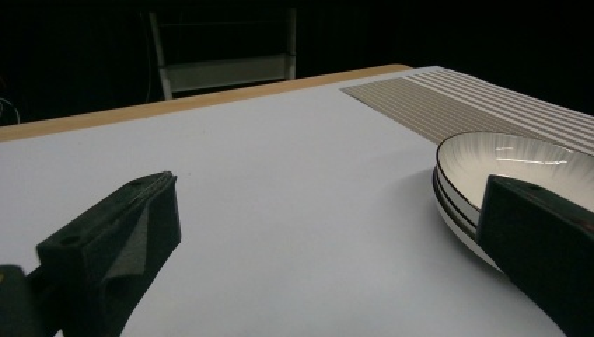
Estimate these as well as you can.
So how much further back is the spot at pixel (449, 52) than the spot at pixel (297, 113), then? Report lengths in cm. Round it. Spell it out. Sixty centimetres
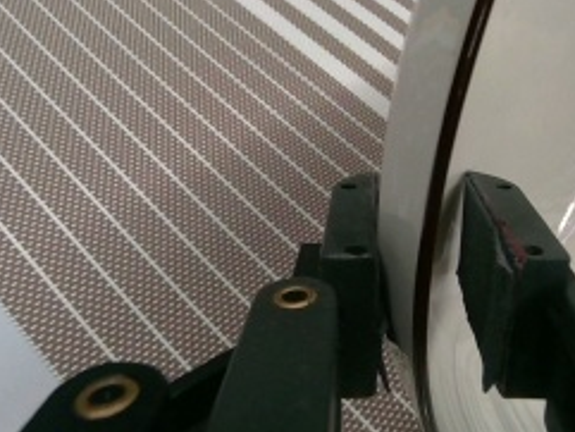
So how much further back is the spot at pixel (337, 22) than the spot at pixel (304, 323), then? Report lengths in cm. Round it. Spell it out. Nineteen centimetres
